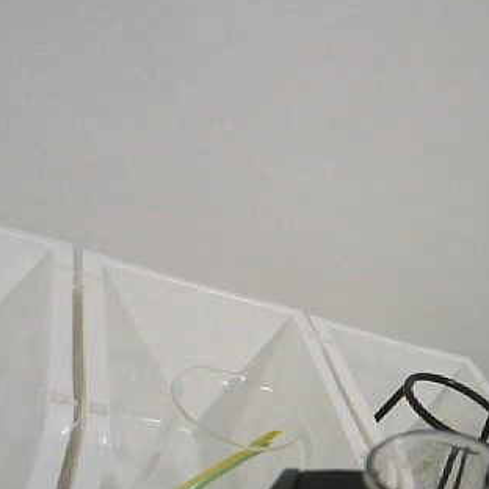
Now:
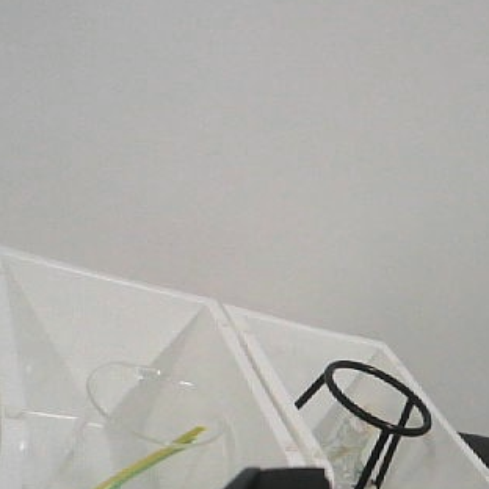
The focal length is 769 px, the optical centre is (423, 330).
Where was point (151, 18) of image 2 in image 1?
[246, 35]
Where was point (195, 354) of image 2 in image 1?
[280, 363]
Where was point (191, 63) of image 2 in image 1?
[284, 79]
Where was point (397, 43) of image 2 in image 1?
[486, 54]
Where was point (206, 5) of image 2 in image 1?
[298, 22]
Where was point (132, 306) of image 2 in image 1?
[222, 314]
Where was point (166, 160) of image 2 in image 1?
[259, 174]
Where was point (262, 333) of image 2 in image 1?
[347, 344]
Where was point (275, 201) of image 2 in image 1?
[363, 214]
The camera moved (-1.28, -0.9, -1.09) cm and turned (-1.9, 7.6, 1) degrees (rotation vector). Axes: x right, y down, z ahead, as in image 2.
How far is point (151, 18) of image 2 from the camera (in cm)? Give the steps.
In image 1: (246, 35)
Lens distortion: small
With the camera's turn undone = (246, 35) rotated by (1.9, -7.6, -1) degrees = (125, -3)
Shift in x = 125 - 151 = -26 px
Pixels from centre = 125 - 423 = -298 px
Depth = (focal length * move right - pixels from centre * move ahead) / shift = (769 * (-1.28) - (-298) * (-1.09)) / (-26) = (-984.32 - 324.82) / (-26) = -1309.14 / (-26) = 50.4 cm
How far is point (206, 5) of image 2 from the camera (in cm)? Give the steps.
In image 1: (298, 22)
Lens distortion: small
With the camera's turn undone = (298, 22) rotated by (1.9, -7.6, -1) degrees = (182, -15)
Shift in x = 182 - 206 = -24 px
Pixels from centre = 182 - 423 = -241 px
Depth = (focal length * move right - pixels from centre * move ahead) / shift = (769 * (-1.28) - (-241) * (-1.09)) / (-24) = (-984.32 - 262.69) / (-24) = -1247.01 / (-24) = 52.0 cm
